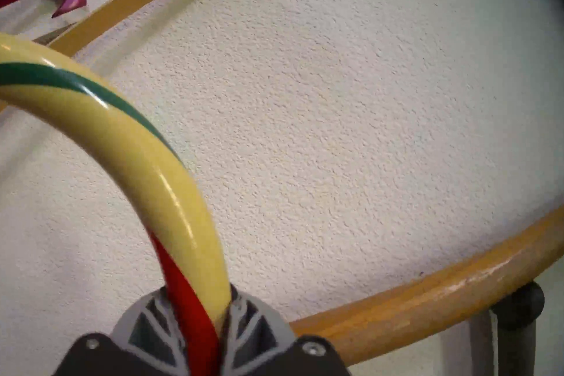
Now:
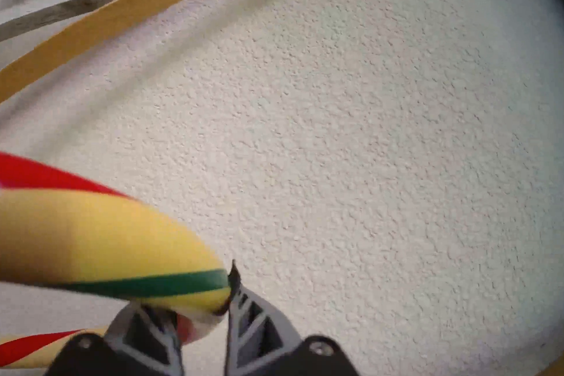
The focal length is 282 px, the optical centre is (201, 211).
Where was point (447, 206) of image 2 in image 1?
[296, 168]
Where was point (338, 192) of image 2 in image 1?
[215, 169]
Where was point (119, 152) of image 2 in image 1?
[63, 161]
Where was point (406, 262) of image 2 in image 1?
[268, 213]
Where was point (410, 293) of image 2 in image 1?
[274, 234]
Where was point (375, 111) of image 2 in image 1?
[237, 106]
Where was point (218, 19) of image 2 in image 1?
[123, 50]
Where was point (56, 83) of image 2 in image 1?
[11, 113]
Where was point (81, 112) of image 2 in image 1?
[32, 134]
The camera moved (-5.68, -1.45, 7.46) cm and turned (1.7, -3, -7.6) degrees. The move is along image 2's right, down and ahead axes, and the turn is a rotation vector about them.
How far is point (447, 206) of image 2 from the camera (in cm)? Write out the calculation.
In image 1: (296, 168)
Lens distortion: too large to triangulate
Depth by eye ~ 15.3 cm
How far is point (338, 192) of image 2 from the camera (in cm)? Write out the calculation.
In image 1: (215, 169)
Lens distortion: small
Corrected for the turn = (215, 169) rotated by (-1.7, 3, 7.6) degrees = (235, 181)
Parallax in x = 235 - 338 = -103 px
Pixels from centre = 235 - 201 = 34 px
Depth = (focal length * move right - pixels from centre * move ahead) / parallax = (282 * (-5.68) - 34 * 7.46) / (-103) = (-1601.76 - 253.64) / (-103) = -1855.4 / (-103) = 18.0 cm
